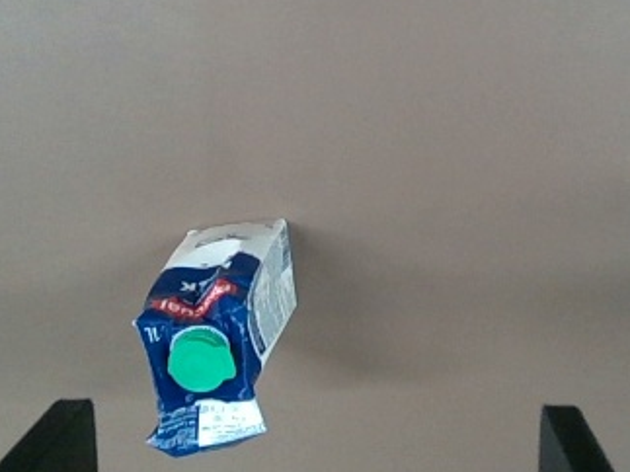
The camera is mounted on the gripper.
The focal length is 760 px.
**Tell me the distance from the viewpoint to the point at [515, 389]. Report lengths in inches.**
About 23.8 in

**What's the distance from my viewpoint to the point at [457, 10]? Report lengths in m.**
About 0.532 m

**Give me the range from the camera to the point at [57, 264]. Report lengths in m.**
About 0.605 m

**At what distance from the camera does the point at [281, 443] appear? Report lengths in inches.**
About 24.8 in

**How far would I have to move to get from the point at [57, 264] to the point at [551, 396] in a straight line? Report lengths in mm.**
About 400 mm

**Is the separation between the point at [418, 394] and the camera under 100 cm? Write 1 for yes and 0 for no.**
1

